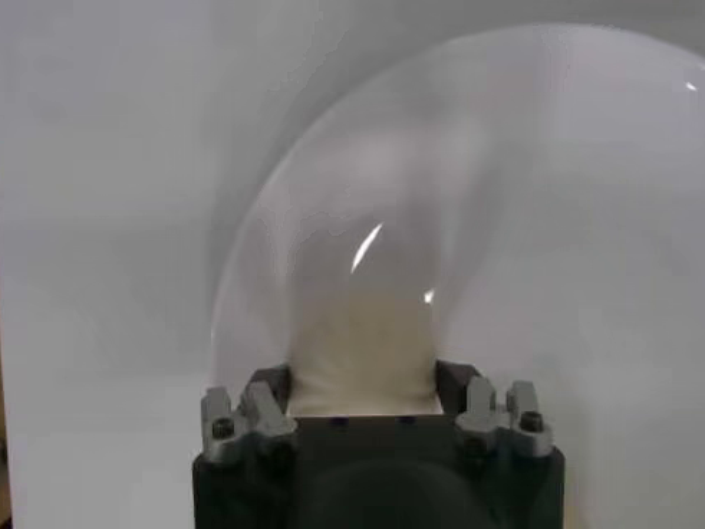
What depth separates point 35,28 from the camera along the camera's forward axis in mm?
239

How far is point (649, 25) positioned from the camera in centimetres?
23.8

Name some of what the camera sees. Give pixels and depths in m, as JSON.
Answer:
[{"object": "plate", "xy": [580, 216], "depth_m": 0.238}]

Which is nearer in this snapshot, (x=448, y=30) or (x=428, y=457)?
(x=428, y=457)

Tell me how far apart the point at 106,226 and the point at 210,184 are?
5.8 centimetres

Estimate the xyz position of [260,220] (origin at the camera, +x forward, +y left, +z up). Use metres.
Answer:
(0.222, 0.043, 0.020)

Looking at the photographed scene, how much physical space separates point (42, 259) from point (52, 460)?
109mm

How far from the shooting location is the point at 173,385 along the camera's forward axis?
0.817 feet

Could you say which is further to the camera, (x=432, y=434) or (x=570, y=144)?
(x=570, y=144)

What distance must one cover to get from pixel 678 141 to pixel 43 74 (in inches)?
12.51

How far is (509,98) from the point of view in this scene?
22.4cm

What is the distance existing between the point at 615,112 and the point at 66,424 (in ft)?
1.056

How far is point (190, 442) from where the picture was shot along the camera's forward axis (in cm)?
25.1

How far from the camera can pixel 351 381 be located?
0.229 m

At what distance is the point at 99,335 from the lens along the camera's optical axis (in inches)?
9.76

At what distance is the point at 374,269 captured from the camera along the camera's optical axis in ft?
0.786

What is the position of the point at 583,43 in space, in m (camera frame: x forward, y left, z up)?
(0.215, -0.105, 0.100)
